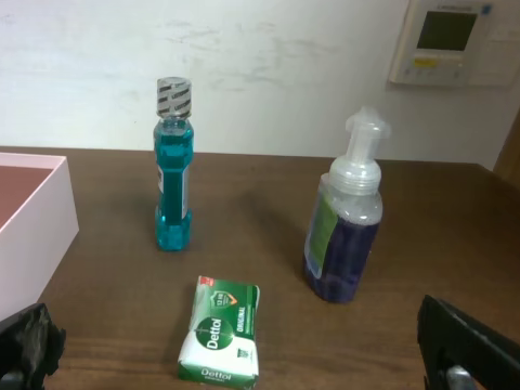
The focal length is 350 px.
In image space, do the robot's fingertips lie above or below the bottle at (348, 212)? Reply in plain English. The robot's fingertips appear below the bottle at (348, 212) in the picture.
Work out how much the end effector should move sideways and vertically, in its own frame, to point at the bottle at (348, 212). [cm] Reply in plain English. Aligning the claw with the bottle at (348, 212) in the gripper's own frame takes 10.5 cm to the right and 6.6 cm down.
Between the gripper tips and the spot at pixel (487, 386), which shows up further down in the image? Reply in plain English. The spot at pixel (487, 386) is further down in the image.
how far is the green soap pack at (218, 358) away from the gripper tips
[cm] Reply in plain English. Distance is 16.7 cm.
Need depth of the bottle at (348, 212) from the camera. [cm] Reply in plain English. The camera is 29.4 cm from the bottle at (348, 212).
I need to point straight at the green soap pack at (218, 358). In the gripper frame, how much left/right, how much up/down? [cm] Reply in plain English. The in-plane displacement from the gripper axis to the green soap pack at (218, 358) amounts to 0.3 cm to the left and 13.3 cm down.
